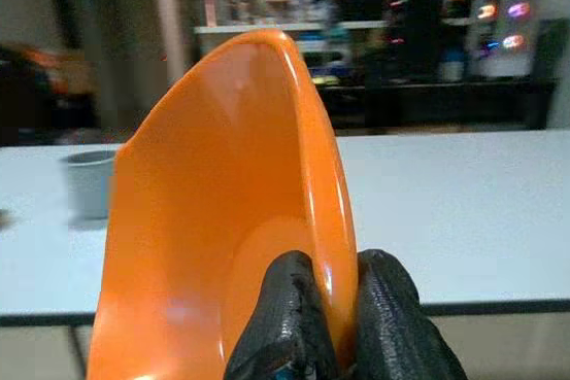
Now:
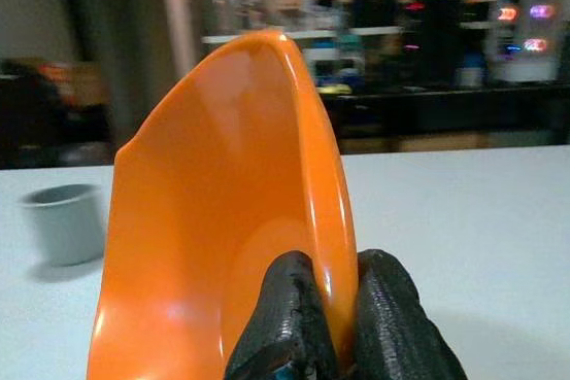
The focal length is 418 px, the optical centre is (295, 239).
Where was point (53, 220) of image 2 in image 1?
[86, 180]
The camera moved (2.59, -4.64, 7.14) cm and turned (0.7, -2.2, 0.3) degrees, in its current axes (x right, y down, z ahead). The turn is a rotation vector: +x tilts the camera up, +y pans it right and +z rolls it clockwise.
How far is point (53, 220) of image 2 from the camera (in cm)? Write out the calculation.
Match in image 1: (86, 180)
Lens distortion: small
Corrected for the turn = (86, 180) rotated by (-0.7, 2.2, -0.3) degrees = (106, 187)
Parallax in x = 106 - 53 = 53 px
Pixels from centre = 106 - 295 = -189 px
Depth = (focal length * move right - pixels from centre * move ahead) / parallax = (418 * 2.59 - (-189) * 7.14) / 53 = (1082.62 - (-1349.46)) / 53 = 2432.08 / 53 = 45.9 cm
